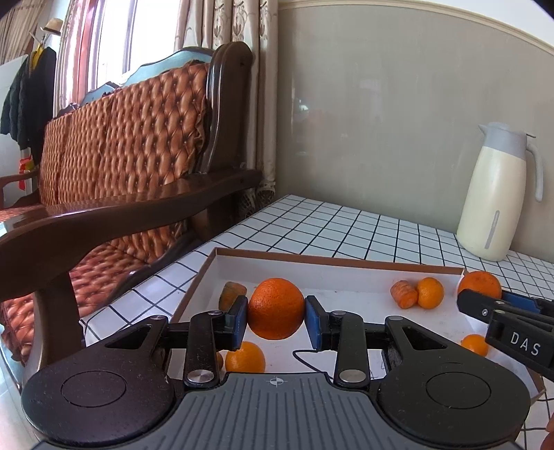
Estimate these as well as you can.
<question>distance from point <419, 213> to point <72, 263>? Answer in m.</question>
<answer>~0.693 metres</answer>
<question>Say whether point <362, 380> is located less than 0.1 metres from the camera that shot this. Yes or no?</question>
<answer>yes</answer>
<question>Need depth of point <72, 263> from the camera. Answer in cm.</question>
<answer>25.1 centimetres, roughly.</answer>
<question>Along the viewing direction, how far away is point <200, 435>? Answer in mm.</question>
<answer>Maybe 40 millimetres.</answer>
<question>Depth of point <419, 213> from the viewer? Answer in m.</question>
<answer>The depth is 0.569 metres.</answer>
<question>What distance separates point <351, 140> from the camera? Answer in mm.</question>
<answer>591 millimetres from the camera.</answer>
